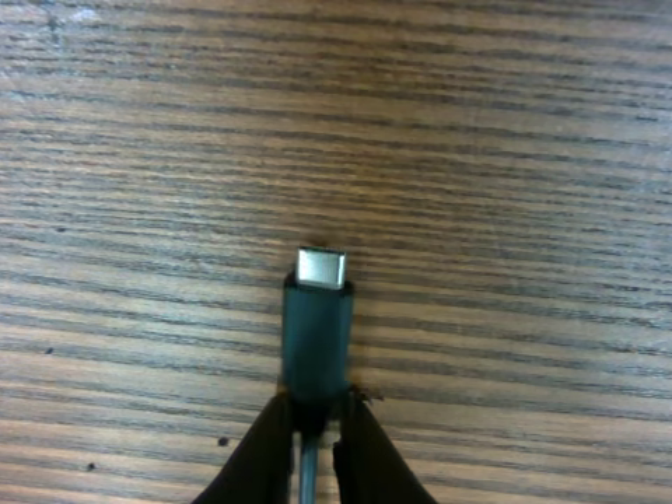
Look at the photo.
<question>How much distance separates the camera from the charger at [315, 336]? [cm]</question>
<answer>Roughly 8.3 centimetres from the viewpoint.</answer>
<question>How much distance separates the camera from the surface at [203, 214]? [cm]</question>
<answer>Roughly 7.6 centimetres from the viewpoint.</answer>
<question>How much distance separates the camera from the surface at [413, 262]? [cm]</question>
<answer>Roughly 7.9 centimetres from the viewpoint.</answer>
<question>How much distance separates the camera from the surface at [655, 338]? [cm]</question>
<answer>Roughly 8.4 centimetres from the viewpoint.</answer>
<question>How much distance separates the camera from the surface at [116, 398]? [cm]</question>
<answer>Roughly 9.6 centimetres from the viewpoint.</answer>
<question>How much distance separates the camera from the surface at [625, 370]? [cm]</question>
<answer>Roughly 8.8 centimetres from the viewpoint.</answer>
